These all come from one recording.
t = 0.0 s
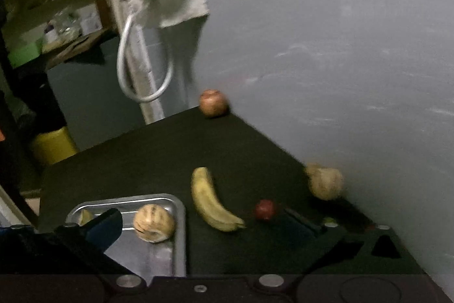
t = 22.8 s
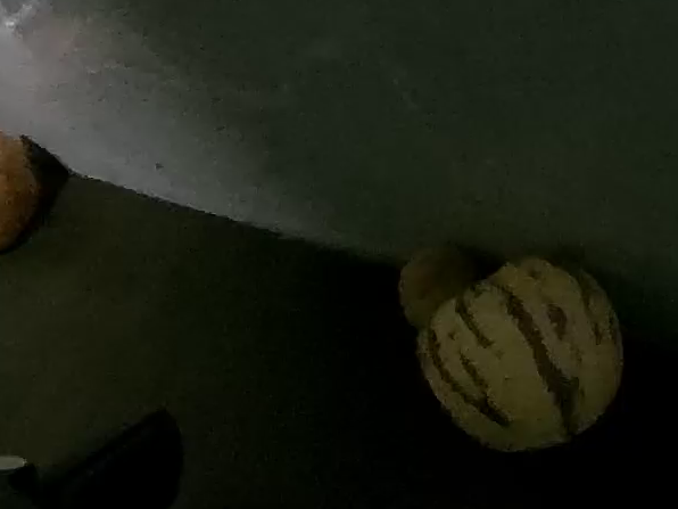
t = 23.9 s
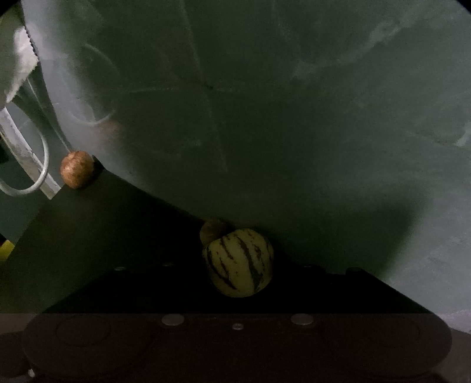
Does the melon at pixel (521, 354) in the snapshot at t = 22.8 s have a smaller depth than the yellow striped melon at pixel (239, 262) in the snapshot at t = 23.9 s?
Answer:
no
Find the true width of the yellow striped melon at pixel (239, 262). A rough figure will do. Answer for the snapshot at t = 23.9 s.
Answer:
4 centimeters
